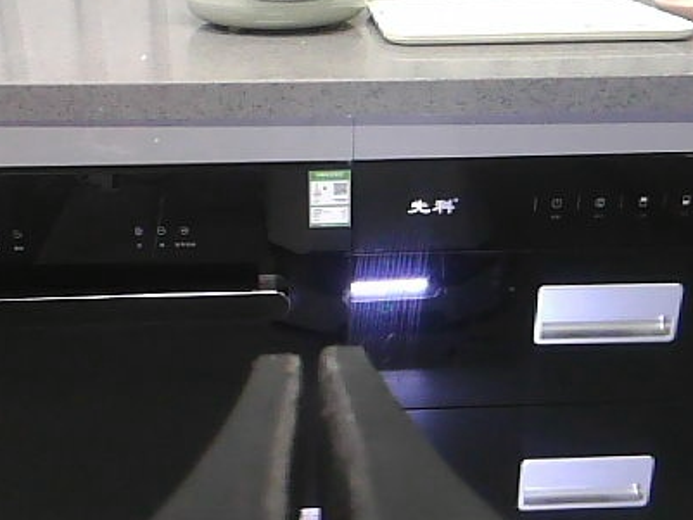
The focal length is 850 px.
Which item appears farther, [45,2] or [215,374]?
[45,2]

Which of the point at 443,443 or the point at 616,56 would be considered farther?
the point at 443,443

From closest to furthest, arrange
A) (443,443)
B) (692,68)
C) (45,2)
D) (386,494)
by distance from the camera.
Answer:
1. (386,494)
2. (692,68)
3. (443,443)
4. (45,2)

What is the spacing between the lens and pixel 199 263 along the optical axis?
0.929 metres

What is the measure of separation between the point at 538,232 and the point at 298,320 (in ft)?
0.927

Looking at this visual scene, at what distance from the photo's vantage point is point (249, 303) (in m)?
0.916

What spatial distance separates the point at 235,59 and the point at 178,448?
46.0 centimetres

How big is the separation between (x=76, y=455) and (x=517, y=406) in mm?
522

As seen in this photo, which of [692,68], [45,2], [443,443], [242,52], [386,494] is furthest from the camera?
[45,2]

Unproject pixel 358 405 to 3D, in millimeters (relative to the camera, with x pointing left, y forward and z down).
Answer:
(-1, 100, 17)

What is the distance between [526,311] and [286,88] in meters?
0.380

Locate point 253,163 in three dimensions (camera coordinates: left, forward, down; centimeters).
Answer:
(9.7, 88.3, -10.1)

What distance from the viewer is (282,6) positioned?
1011 mm

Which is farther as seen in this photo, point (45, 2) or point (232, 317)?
point (45, 2)

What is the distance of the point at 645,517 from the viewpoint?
1138mm

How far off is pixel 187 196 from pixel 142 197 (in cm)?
4.7

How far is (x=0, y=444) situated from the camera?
39.19 inches

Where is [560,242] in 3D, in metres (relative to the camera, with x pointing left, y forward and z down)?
(-0.235, 0.958, -0.020)

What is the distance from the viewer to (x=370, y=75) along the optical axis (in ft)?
2.831

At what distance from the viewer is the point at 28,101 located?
82.6 centimetres

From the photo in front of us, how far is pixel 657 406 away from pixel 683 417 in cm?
3.7

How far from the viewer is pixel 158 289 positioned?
0.928m

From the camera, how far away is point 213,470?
8.6cm
